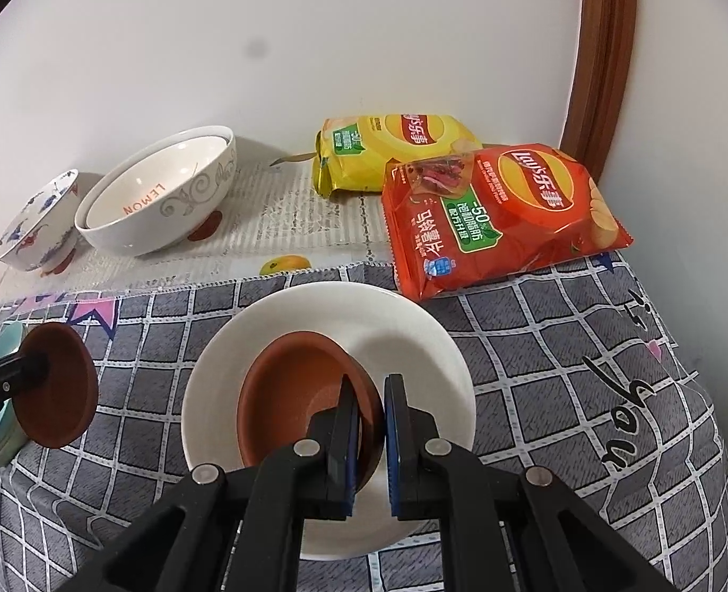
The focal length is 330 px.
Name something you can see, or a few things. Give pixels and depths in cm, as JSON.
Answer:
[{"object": "yellow chip bag", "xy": [391, 146], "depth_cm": 28.4}, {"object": "white bowl", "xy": [418, 343], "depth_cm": 14.8}, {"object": "red chip bag", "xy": [497, 211], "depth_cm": 20.0}]

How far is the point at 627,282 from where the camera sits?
0.703 ft

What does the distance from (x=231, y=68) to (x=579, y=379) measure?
17.76 inches

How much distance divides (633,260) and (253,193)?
1.611 ft

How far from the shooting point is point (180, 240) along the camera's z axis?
0.289m

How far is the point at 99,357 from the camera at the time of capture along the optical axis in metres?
0.206

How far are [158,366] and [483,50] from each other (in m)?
0.469

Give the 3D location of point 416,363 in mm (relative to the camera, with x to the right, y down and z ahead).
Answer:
(24, 32, 149)

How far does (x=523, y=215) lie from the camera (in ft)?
0.649

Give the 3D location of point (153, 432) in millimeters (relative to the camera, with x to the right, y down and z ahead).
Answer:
(-138, 88, 168)

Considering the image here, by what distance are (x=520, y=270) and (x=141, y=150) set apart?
444 millimetres

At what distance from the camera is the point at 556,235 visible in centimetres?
19.4

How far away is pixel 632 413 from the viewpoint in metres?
0.138

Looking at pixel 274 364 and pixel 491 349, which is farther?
pixel 491 349

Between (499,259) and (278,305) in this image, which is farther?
(499,259)

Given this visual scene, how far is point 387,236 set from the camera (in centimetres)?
27.1

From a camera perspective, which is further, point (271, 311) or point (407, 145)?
point (407, 145)

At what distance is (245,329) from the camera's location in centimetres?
15.2
